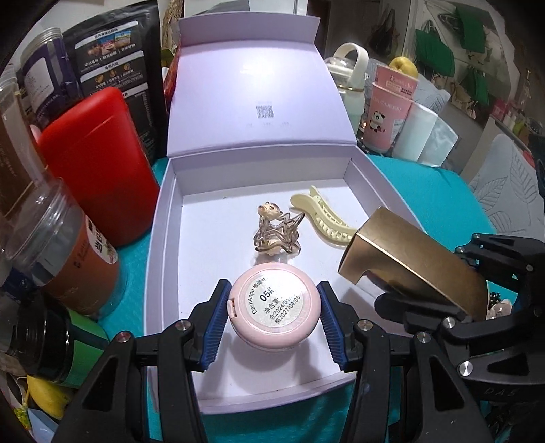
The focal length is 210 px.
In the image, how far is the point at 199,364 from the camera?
63 millimetres

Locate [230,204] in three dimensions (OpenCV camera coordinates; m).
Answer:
(-0.045, -0.029, 0.228)

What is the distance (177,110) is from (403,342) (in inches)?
11.02

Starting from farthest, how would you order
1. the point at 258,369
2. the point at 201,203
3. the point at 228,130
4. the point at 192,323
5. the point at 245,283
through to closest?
the point at 201,203, the point at 228,130, the point at 258,369, the point at 245,283, the point at 192,323

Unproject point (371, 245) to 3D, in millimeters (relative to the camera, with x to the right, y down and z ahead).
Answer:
(52, 8, 100)

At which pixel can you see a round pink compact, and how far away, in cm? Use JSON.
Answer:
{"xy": [274, 307], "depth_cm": 9.8}

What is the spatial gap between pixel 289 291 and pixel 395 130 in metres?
0.379

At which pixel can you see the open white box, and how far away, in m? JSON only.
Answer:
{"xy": [163, 218], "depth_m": 0.159}

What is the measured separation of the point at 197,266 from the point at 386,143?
390mm

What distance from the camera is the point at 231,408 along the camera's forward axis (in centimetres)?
7.9

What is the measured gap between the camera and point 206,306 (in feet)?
0.301

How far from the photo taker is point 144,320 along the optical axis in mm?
95

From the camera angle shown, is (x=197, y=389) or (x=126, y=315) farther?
(x=126, y=315)

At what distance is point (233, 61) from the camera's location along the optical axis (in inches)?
8.54

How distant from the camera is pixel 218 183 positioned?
0.232m

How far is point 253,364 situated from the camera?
0.133 metres

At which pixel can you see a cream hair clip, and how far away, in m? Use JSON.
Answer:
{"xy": [324, 219], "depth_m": 0.205}

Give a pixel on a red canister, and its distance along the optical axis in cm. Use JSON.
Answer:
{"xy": [99, 163], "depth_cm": 12.2}

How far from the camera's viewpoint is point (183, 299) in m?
0.159

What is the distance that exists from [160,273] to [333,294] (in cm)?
11.7

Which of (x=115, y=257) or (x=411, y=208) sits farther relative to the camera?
(x=411, y=208)
